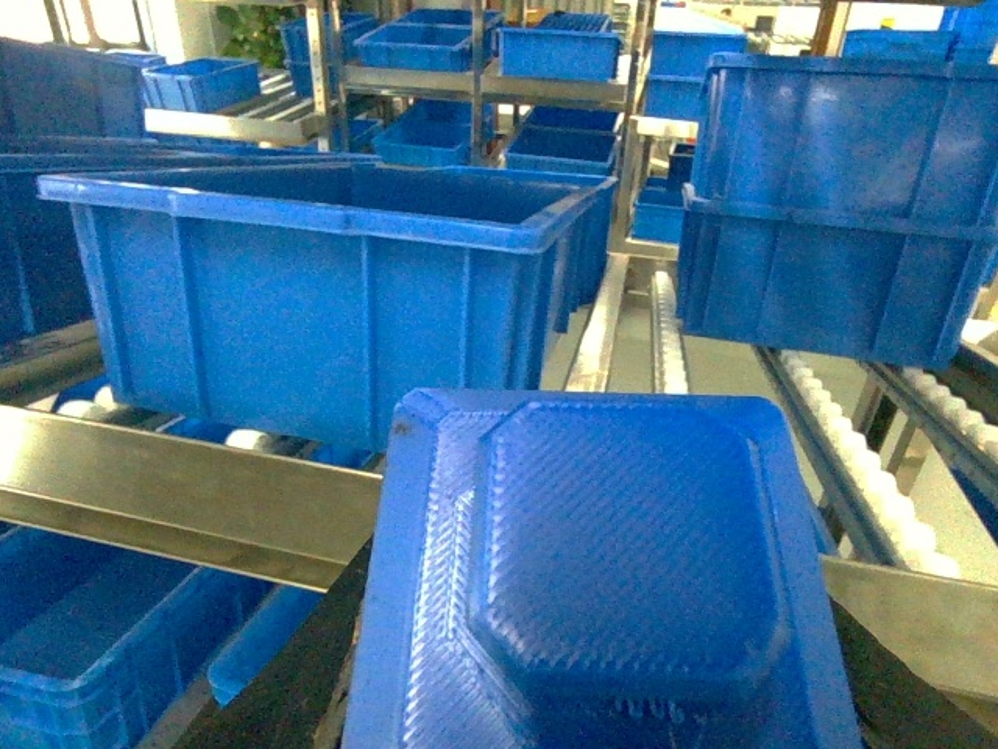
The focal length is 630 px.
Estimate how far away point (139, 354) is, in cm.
46.2
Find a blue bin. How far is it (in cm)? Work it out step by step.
Pixel: (702, 643)
Opposite edges: (370, 569), (819, 569)
Size in the image = 819 - 370 = 449 px
Physical size ≈ 4.6 cm
Depth = focal length · physical size / size in the image = 630 · 4.6 / 449 = 6.5 cm
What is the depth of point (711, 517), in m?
0.065
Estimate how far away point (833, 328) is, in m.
0.762
